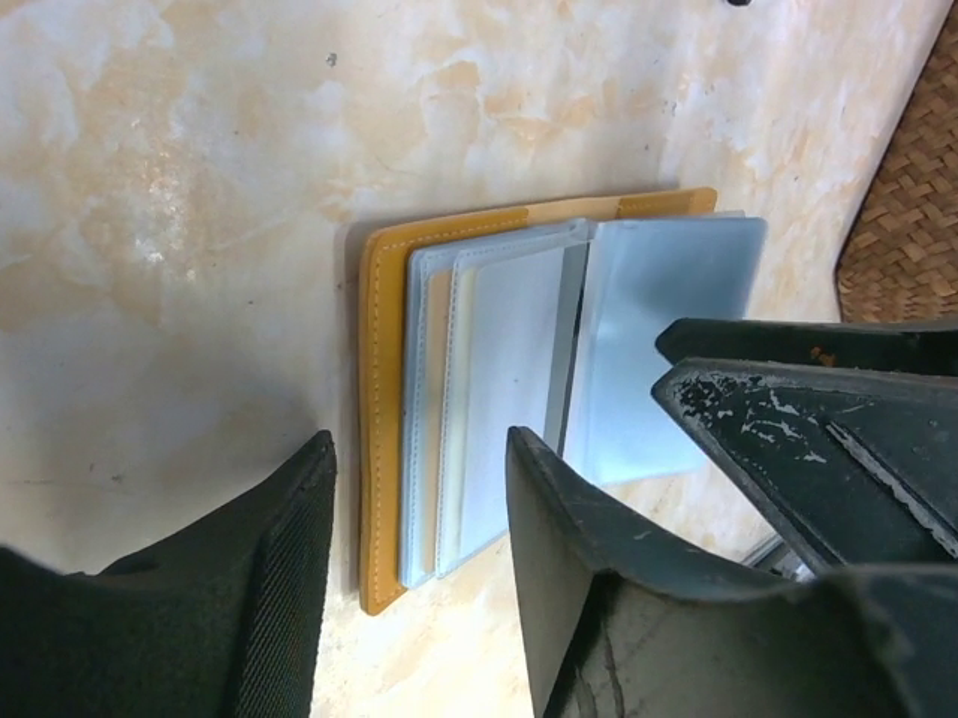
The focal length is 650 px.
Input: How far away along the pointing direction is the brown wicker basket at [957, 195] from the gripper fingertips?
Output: I'd say 25.0 cm.
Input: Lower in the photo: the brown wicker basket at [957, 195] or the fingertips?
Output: The fingertips are lower in the photo.
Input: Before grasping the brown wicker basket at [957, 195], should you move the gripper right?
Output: yes
